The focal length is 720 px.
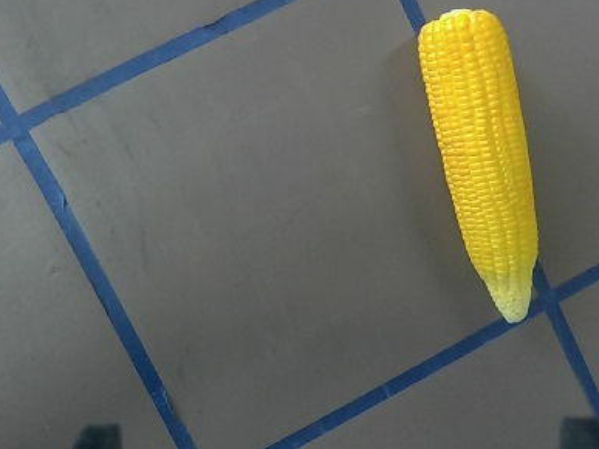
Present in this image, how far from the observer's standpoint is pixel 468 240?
42.1cm

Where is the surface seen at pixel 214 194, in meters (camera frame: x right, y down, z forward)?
(-0.050, -0.018, 0.422)

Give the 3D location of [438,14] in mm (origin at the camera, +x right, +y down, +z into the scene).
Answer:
(85, -128, 430)

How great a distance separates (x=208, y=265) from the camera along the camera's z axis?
0.43 metres

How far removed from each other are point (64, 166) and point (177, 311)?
0.11 metres

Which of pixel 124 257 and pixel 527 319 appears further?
pixel 527 319

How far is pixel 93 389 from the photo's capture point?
423 mm

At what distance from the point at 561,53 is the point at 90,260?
31.3 cm

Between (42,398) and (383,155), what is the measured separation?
24.6 cm

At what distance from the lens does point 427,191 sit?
441 mm

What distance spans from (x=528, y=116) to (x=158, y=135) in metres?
0.23

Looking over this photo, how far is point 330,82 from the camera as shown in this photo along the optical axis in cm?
42.5

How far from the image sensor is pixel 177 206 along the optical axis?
1.376 feet

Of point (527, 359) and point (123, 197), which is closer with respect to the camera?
point (123, 197)

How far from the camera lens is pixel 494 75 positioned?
0.39 metres

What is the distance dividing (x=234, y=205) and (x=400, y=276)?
111 millimetres

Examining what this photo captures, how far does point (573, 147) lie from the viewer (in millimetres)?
452

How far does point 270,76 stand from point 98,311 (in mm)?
171

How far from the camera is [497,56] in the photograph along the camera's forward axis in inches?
15.37

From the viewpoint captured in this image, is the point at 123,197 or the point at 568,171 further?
the point at 568,171

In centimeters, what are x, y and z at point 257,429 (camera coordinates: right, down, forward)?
(-2.5, 12.3, 44.0)
